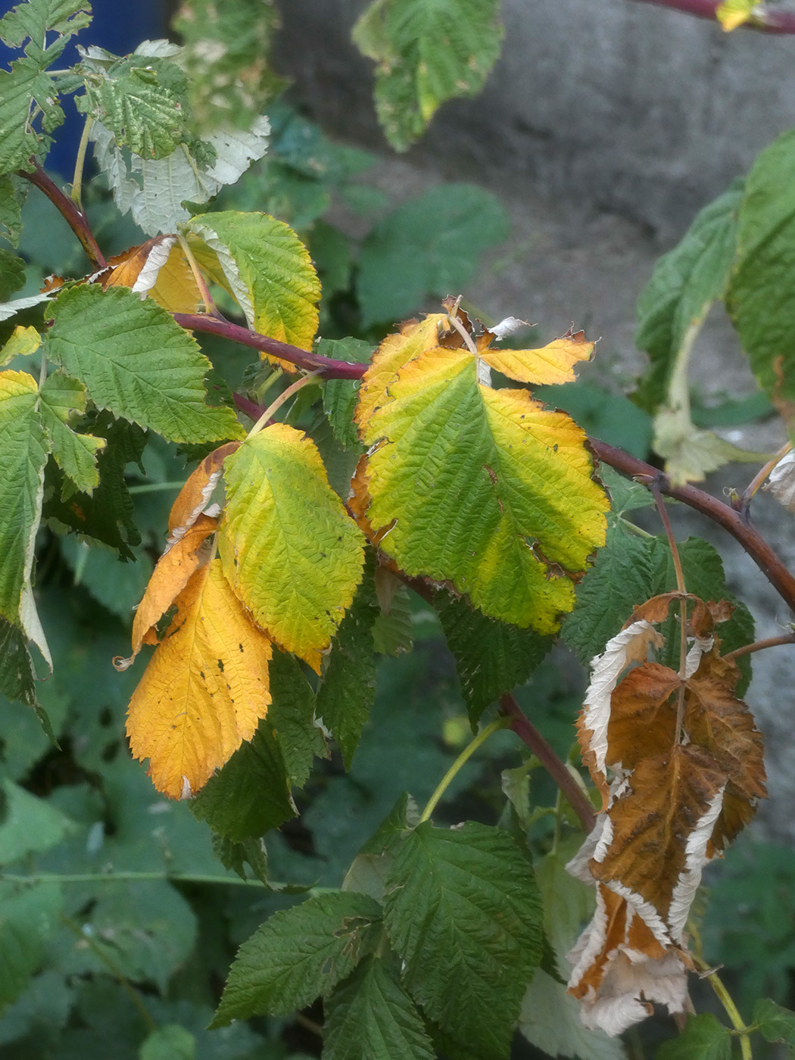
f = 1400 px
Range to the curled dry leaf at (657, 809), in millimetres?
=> Approximately 365 mm
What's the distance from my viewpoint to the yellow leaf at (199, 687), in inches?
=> Approximately 13.8 in
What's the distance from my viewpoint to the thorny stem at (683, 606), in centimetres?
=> Approximately 35.7 cm
